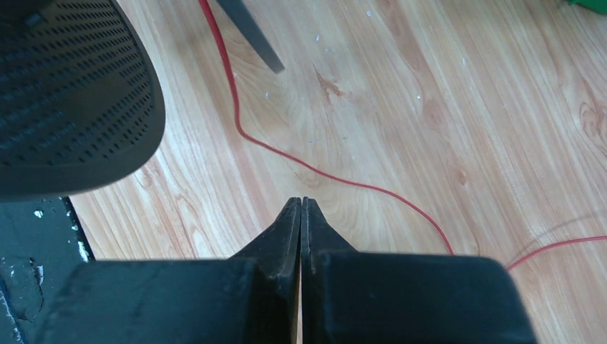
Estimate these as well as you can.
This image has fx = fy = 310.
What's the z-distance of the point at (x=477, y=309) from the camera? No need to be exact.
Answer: It's about 3 cm away.
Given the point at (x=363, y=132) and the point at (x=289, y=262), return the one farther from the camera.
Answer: That's the point at (x=363, y=132).
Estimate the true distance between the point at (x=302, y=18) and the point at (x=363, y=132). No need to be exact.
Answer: roughly 9 cm
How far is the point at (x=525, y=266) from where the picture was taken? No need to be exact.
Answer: 21 cm from the camera.
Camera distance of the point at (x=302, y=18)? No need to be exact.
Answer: About 22 cm.
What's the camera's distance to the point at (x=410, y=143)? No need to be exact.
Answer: 21 cm.
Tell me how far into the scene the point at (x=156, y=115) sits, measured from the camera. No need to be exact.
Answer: Roughly 14 cm.
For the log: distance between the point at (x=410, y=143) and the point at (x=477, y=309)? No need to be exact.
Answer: About 20 cm, straight-line.
